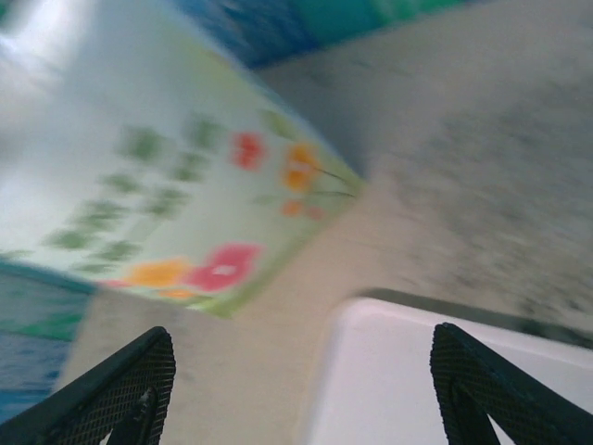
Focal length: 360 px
Q1. Say which is more distant from the camera: the surface at (259,18) or the surface at (199,328).
A1. surface at (259,18)

Q2. I want to know how far the surface at (274,220) is from the camera. (in inches) Just the number.
A2. 11.5

Q3. depth check: the surface at (200,18) vs the surface at (182,426), which is farther
A3. surface at (200,18)

Q4. camera to the surface at (14,43) distance pls
(in inches) Just the number.
A4. 5.8

